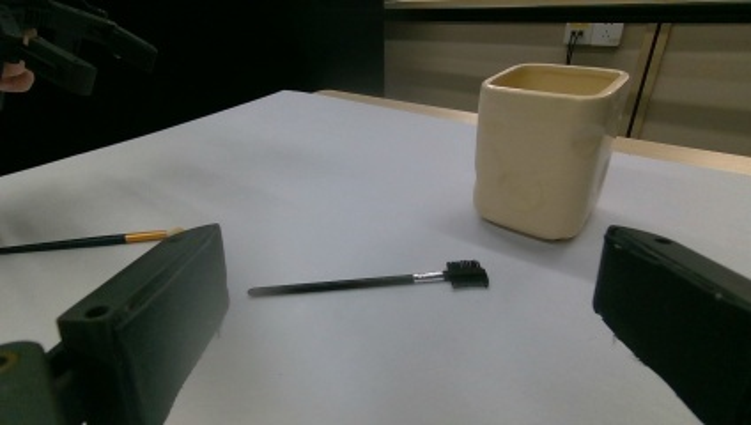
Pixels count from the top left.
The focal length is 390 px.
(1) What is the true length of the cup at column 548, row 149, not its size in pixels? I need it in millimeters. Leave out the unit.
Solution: 134
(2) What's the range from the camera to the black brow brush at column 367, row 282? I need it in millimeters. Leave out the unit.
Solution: 262
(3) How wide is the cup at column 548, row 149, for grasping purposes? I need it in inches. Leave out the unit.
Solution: 3.4
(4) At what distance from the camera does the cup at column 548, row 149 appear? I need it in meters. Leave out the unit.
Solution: 0.245
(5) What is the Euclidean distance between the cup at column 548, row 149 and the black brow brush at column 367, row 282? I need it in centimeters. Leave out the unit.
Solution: 14.6
